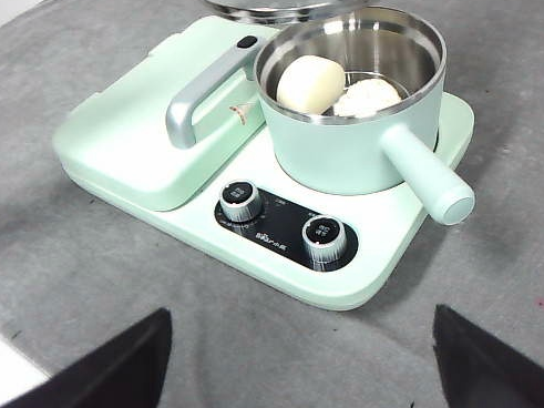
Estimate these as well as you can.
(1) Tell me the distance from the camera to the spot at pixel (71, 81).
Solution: 73.0 cm
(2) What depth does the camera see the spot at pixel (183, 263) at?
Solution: 47.7 cm
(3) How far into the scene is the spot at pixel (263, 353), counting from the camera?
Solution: 40.2 cm
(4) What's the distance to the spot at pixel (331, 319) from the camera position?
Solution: 41.0 cm
